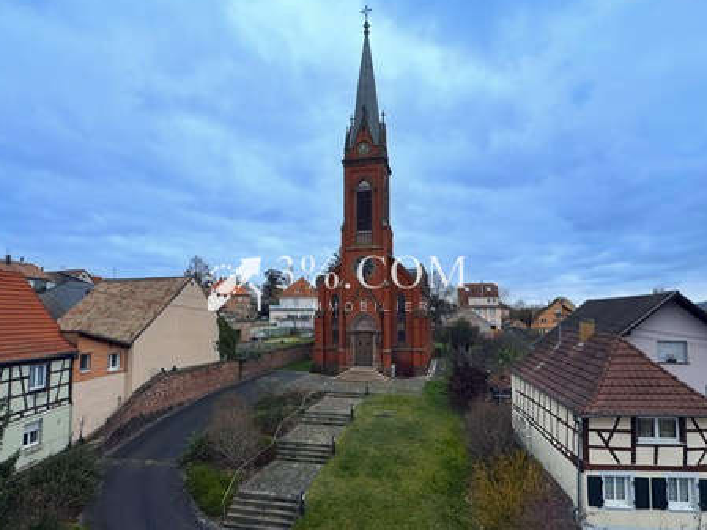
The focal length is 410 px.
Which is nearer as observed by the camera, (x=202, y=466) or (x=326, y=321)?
(x=202, y=466)

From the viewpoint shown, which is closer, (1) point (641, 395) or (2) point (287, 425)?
(1) point (641, 395)

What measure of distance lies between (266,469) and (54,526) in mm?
8045

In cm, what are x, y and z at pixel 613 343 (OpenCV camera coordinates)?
(906, 284, 1441)

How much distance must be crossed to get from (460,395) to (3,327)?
903 inches

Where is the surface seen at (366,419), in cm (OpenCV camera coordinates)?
(66, 849, 2180)

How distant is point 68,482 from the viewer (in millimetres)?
13561

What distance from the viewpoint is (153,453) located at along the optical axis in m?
18.0

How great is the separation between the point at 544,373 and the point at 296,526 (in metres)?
11.7

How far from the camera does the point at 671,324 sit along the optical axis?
743 inches

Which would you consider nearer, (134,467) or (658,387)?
(658,387)

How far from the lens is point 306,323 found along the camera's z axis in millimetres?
72574

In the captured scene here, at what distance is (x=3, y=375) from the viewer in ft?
48.8

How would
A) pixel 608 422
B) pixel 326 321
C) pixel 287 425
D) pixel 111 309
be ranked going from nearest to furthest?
pixel 608 422, pixel 287 425, pixel 111 309, pixel 326 321

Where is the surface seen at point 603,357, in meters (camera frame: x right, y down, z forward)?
(8.69, 3.32, 14.29)

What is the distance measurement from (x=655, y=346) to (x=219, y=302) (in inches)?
1196

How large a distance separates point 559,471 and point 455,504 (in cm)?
394

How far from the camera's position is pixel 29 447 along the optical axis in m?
15.6

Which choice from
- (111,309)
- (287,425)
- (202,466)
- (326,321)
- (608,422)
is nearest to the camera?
(608,422)

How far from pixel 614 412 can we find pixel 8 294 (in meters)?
23.9

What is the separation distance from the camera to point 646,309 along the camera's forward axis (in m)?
18.1

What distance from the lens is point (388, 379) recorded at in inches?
1292

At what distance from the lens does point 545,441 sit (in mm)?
16273
